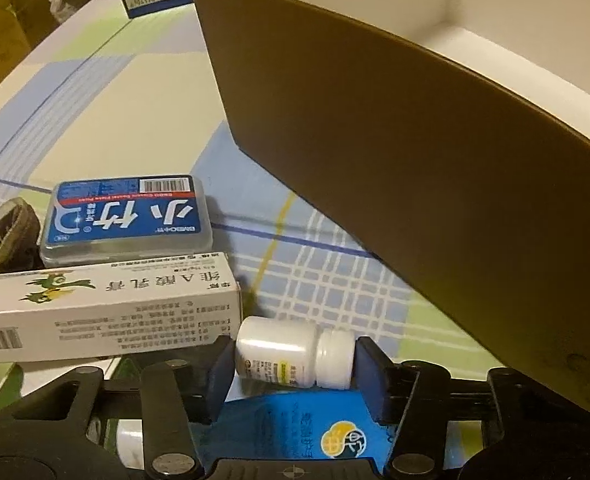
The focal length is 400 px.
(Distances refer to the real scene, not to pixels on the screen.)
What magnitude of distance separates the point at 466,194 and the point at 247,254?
12.4 centimetres

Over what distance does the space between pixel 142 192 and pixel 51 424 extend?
0.503ft

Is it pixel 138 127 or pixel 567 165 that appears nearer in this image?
pixel 567 165

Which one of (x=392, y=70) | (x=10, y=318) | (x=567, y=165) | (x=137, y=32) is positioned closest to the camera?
(x=567, y=165)

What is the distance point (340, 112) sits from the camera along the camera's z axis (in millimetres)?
145

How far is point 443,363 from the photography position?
0.17 m

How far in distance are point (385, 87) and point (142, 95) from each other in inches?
10.16

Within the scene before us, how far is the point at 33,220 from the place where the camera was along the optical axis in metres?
0.18

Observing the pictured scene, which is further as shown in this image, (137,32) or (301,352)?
(137,32)

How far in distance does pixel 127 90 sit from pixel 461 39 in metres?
0.30

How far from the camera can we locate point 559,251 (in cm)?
10.0

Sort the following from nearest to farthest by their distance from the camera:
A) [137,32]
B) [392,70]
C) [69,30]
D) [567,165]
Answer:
[567,165]
[392,70]
[137,32]
[69,30]

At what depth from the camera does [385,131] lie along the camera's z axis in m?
0.13

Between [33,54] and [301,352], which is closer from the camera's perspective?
[301,352]

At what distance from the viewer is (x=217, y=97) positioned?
293mm

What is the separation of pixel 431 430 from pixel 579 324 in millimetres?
79

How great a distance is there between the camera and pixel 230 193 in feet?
0.78

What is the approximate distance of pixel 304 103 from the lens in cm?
16.0

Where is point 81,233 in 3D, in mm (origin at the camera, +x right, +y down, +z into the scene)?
(-99, -3, 171)

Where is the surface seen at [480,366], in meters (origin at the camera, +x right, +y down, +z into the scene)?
(0.084, 0.057, 0.165)

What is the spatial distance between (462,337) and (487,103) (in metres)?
0.12

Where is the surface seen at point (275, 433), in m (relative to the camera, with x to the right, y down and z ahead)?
(-0.008, 0.076, 0.148)

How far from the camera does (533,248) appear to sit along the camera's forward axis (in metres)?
0.11
